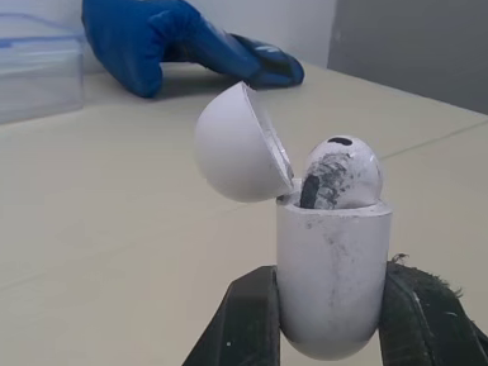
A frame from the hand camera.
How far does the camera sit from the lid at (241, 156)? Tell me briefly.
Somewhere near 8.1 cm.

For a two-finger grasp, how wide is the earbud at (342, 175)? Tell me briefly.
Just about 1.3 cm.

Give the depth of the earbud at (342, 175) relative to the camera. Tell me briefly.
I'd say 8.1 cm.

